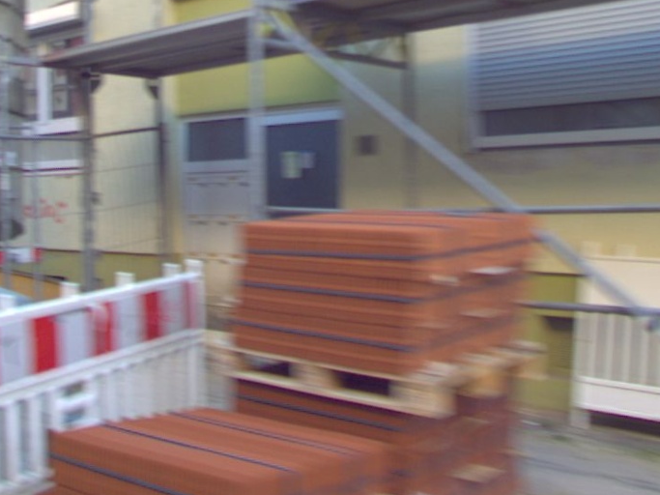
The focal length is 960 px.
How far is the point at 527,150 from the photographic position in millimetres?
6363

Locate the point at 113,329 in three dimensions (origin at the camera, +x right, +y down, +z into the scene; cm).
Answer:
(-182, 66, 796)

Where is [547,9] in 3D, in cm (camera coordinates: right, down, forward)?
(128, -138, 580)

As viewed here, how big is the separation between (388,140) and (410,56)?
61 centimetres

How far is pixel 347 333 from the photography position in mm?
7492

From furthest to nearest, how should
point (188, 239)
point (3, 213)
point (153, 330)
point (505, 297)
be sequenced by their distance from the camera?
point (188, 239) > point (153, 330) > point (3, 213) > point (505, 297)

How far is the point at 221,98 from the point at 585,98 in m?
3.36

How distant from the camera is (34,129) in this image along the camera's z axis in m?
7.11

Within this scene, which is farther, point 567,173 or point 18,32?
point 18,32

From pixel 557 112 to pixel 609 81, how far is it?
1.36ft

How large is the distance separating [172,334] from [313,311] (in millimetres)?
1333

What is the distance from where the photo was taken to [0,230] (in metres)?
7.69

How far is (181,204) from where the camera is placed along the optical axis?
8.50 metres

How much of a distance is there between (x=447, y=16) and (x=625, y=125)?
1.28 meters

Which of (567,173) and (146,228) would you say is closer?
(567,173)

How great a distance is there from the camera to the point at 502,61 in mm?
6349

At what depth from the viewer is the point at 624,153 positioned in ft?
19.5

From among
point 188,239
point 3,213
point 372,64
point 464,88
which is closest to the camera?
point 464,88

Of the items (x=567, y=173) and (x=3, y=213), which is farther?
(x=3, y=213)

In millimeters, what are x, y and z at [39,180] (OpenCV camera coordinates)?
(-2198, -492, 7076)

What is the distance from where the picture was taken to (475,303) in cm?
379

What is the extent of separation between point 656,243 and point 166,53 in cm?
358

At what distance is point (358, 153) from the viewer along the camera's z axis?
719 centimetres
